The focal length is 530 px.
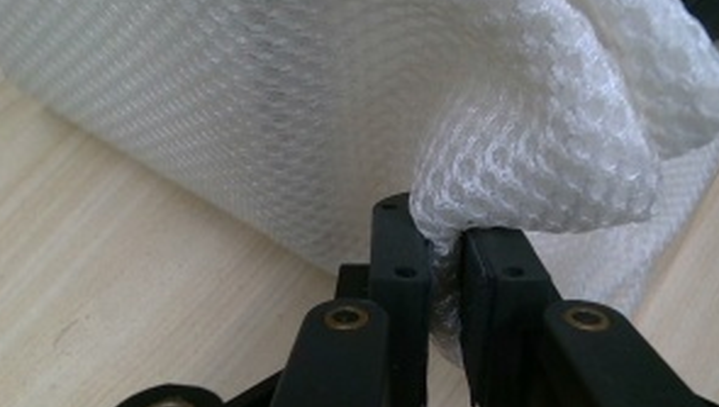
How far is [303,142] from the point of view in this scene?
0.131 metres

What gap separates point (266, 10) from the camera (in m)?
0.108

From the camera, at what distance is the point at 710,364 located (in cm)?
15.7

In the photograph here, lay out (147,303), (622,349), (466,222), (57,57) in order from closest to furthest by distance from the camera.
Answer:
(622,349) < (466,222) < (57,57) < (147,303)

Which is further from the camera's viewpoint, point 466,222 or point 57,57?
point 57,57

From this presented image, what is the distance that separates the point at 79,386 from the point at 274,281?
61mm

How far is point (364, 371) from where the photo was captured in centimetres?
6.3

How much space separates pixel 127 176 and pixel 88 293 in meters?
0.038

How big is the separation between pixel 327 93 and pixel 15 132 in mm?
120

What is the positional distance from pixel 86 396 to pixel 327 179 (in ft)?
0.313

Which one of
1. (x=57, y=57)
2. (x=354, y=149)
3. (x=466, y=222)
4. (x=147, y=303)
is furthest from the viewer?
(x=147, y=303)

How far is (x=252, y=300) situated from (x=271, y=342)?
0.014m

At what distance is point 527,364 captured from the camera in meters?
0.077

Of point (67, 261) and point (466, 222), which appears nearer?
point (466, 222)

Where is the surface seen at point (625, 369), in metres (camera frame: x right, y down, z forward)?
(0.032, 0.020, 0.060)

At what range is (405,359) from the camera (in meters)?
0.080

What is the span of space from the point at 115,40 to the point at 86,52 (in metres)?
0.011

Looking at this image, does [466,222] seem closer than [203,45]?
Yes

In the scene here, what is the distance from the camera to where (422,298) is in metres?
0.080

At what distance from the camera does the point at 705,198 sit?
0.177 metres

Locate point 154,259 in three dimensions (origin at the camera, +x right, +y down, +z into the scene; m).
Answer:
(-0.062, 0.017, 0.166)

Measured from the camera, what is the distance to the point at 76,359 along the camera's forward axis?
0.155 metres

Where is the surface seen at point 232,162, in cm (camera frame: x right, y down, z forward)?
(-3.3, -1.1, 14.3)
